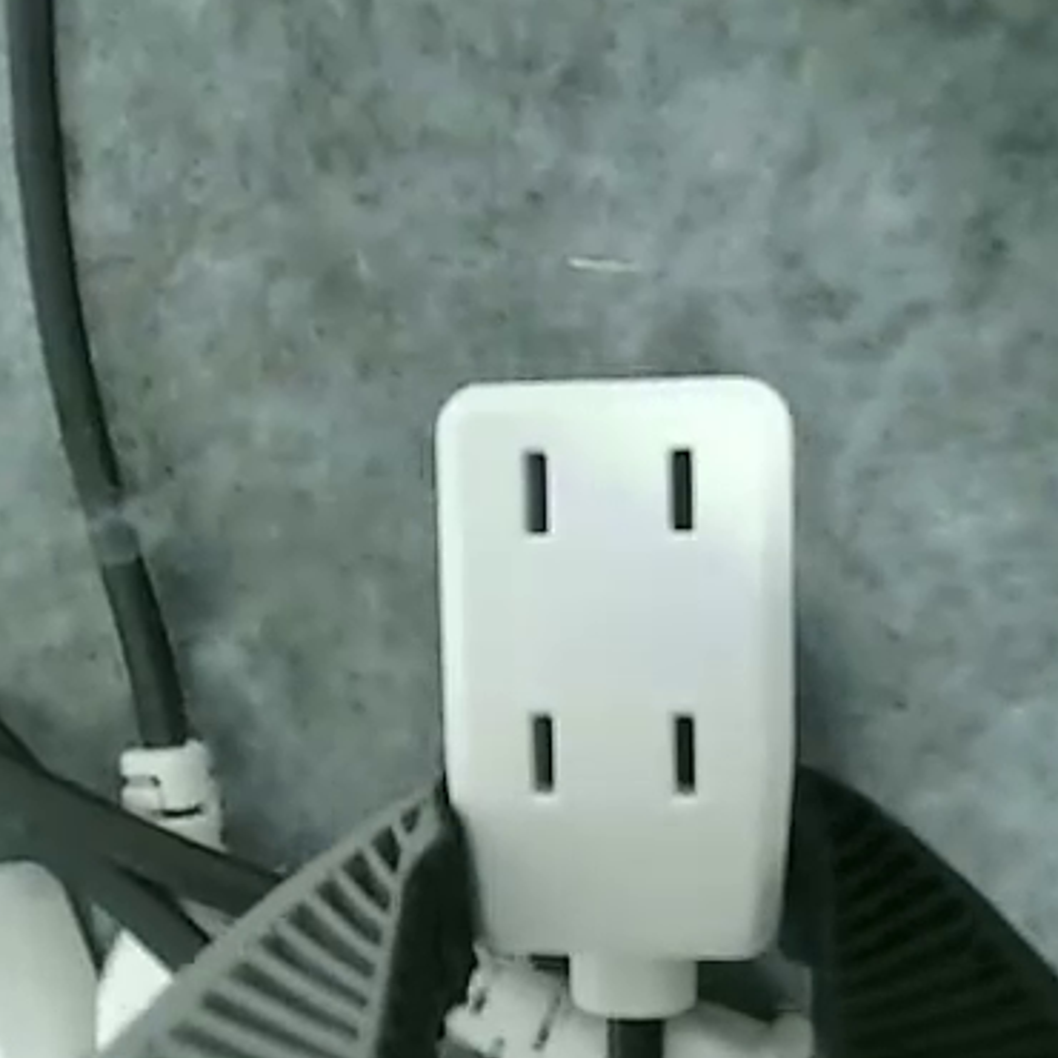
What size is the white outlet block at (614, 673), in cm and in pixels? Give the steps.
True size ≈ 4.9 cm
Edge pixels: (614, 381), (614, 959)
Size in the image = 959 - 381 = 578 px
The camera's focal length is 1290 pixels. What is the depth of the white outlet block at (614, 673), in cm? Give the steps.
Depth = focal length · true size / size in the image = 1290 · 4.9 / 578 = 10.9 cm
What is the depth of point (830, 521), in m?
0.124
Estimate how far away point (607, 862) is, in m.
0.110
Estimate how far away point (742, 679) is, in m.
0.106
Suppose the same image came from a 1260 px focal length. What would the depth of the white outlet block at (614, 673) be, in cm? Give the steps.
Depth = focal length · true size / size in the image = 1260 · 4.9 / 578 = 10.7 cm
